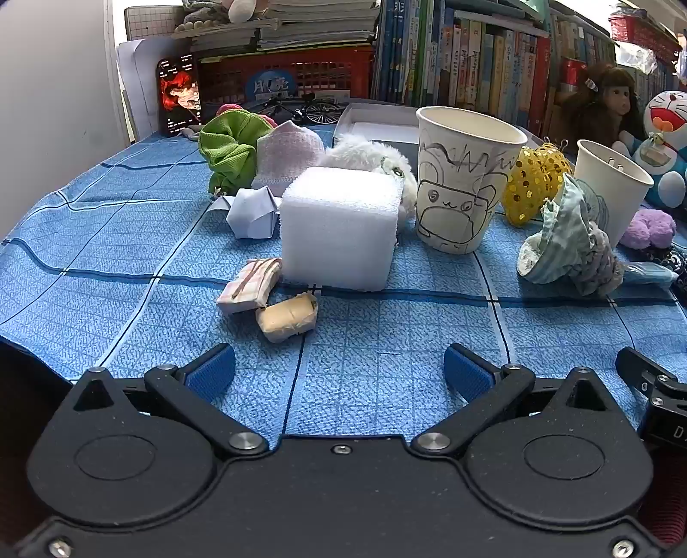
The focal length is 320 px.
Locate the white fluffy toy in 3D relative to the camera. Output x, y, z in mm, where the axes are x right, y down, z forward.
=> (11, -86, 225)
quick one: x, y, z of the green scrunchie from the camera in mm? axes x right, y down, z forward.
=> (-95, -108, 242)
